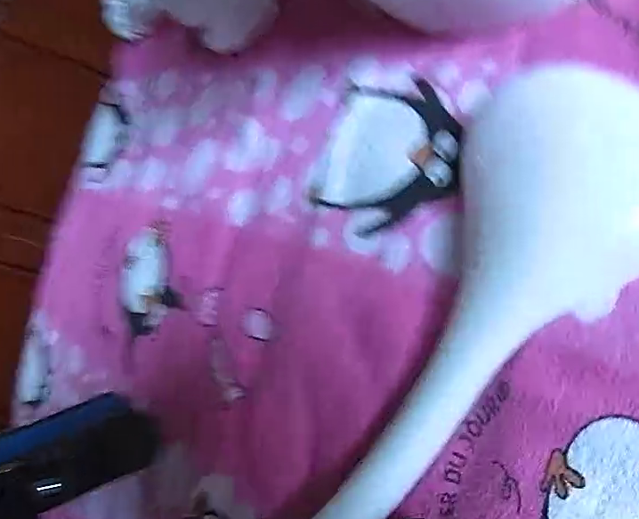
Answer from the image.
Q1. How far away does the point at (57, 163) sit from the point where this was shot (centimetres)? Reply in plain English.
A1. The depth at the point at (57, 163) is 98.7 cm.

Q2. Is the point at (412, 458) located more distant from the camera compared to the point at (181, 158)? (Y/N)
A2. N

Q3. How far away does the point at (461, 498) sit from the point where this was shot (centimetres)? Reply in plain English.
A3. From the viewpoint of this photo, the point at (461, 498) is 10.6 cm away.

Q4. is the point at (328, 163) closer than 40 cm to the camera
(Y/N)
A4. Y

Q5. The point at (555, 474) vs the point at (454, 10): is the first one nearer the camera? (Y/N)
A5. Y

